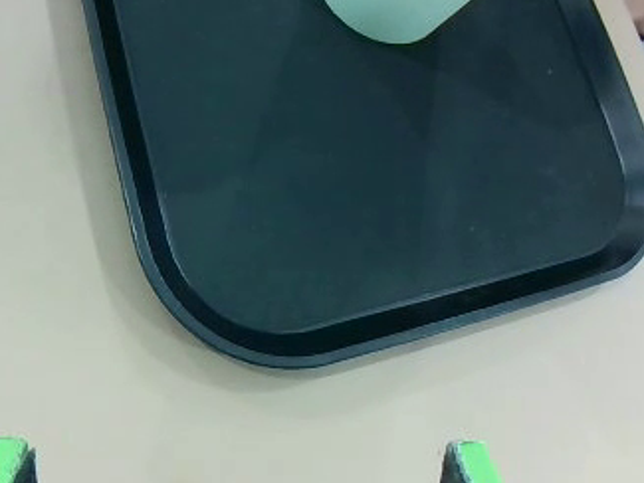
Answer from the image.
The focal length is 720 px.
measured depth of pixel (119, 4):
11.2 inches
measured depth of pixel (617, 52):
15.1 inches
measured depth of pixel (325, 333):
11.0 inches
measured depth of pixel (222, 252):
10.8 inches
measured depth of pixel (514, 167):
13.1 inches
